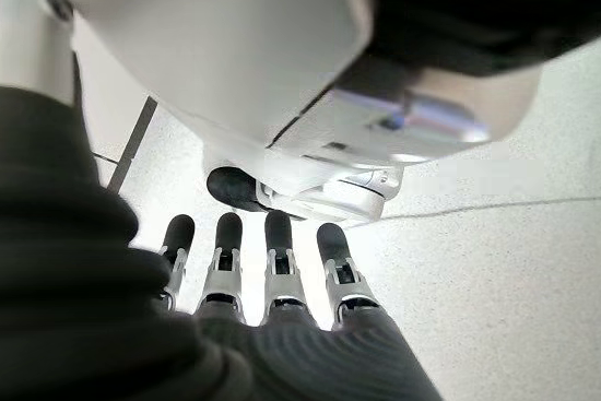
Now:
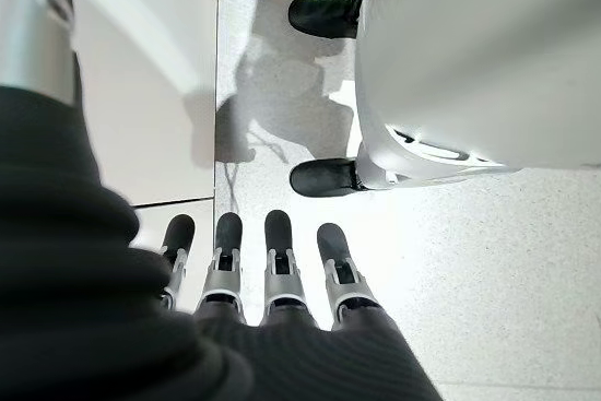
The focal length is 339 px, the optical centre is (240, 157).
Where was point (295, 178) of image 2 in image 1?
[214, 181]
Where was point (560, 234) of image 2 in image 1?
[438, 322]
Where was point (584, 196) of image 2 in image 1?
[472, 294]
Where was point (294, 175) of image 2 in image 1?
[212, 178]
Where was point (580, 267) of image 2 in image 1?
[447, 361]
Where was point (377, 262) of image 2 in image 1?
[258, 288]
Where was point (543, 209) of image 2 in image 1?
[431, 292]
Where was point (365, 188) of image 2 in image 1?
[271, 210]
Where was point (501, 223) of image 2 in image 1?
[387, 291]
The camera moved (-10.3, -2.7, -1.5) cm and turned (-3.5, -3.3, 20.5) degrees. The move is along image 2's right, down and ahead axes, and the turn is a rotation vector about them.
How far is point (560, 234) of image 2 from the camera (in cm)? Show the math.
Same point in image 1: (438, 322)
Lens distortion: too large to triangulate
Estimated depth ≈ 58.6 cm
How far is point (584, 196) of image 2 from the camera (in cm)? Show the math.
Same point in image 1: (472, 294)
Lens distortion: too large to triangulate
Estimated depth ≈ 59.4 cm
